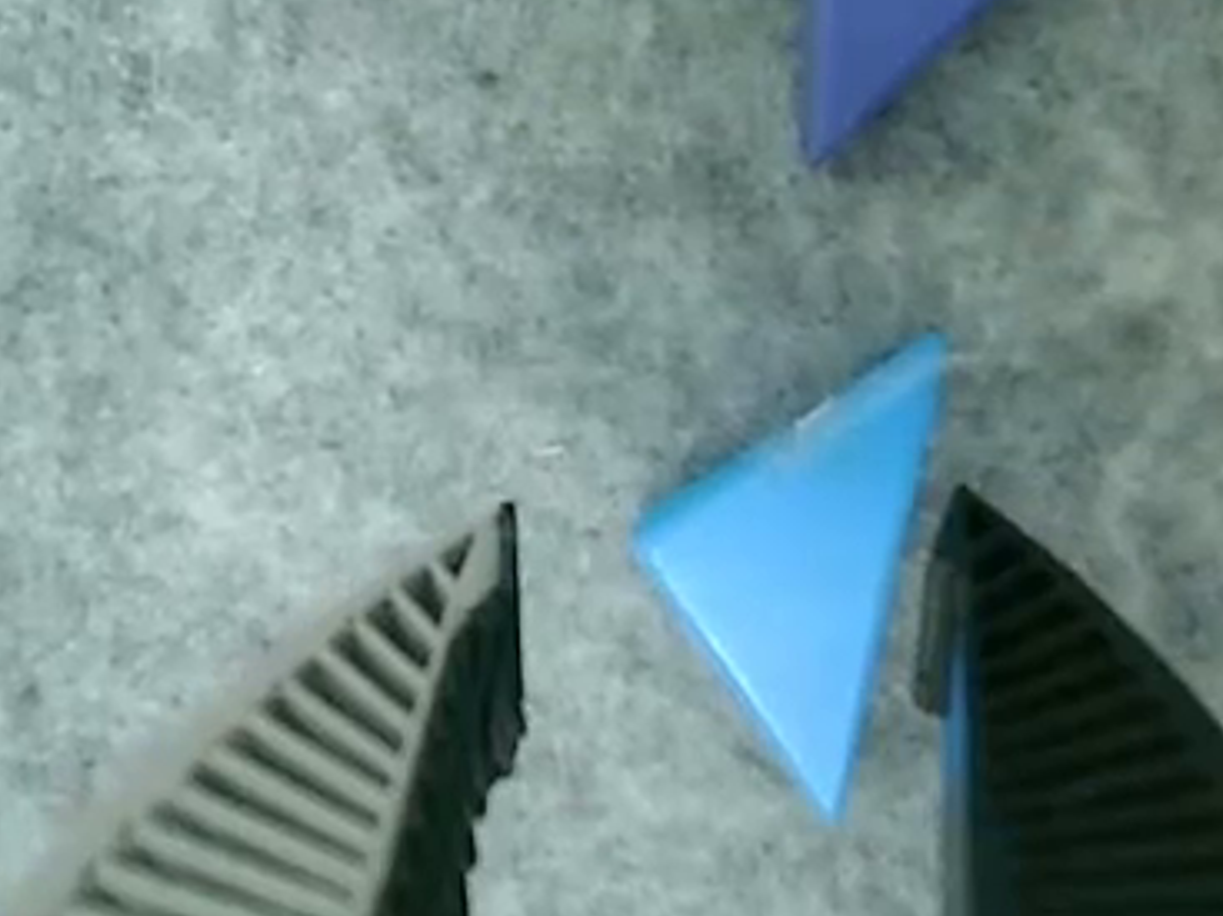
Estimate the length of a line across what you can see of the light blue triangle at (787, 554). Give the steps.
Actual size ≈ 2.4 cm
Edges: (642, 520), (892, 579)
Size in the image = √((892 − 642)² + (579 − 520)²) = 257 px
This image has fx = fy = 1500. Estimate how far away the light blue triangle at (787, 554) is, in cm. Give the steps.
Distance = focal length × actual size / size in the image = 1500 × 2.4 / 257 = 14.0 cm
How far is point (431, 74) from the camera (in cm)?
13.9
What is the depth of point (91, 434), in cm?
14.5
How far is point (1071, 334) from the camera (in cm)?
14.3
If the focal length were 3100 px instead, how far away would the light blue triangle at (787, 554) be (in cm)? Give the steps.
Distance = focal length × actual size / size in the image = 3100 × 2.4 / 257 = 28.9 cm
